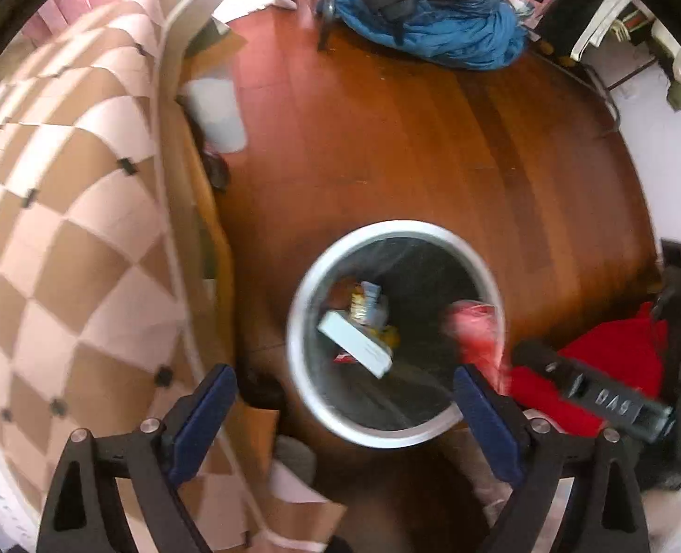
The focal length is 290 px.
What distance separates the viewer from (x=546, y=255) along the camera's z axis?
64.5cm

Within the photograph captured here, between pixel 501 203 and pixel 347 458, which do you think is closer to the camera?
pixel 347 458

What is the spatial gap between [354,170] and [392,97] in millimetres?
249

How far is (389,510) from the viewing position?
1.751 ft

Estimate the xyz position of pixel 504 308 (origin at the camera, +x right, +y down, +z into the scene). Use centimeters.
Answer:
(39.8, 7.5, 61.1)

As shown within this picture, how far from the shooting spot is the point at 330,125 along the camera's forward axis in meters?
0.584

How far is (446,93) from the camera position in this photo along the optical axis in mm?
640

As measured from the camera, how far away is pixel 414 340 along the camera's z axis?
0.463 meters

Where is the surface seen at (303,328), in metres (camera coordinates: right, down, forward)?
(-0.036, 0.050, 0.273)

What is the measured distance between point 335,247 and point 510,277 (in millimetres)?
543

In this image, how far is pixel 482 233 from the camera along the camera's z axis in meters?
0.616

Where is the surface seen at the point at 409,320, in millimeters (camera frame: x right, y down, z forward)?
(119, 76, 478)

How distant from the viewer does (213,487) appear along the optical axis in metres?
0.117

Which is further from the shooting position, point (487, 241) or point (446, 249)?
point (487, 241)

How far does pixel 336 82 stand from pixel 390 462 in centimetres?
91.7

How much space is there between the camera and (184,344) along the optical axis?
0.476 ft

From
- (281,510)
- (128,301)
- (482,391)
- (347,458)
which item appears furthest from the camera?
(347,458)

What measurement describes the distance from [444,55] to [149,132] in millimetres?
784

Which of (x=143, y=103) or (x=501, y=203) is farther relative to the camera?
(x=501, y=203)

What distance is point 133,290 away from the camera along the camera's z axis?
0.382 feet

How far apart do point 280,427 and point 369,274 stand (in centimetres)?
35.7

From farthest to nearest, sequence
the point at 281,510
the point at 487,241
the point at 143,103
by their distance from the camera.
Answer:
the point at 487,241, the point at 281,510, the point at 143,103

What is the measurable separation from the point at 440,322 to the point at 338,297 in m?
0.164
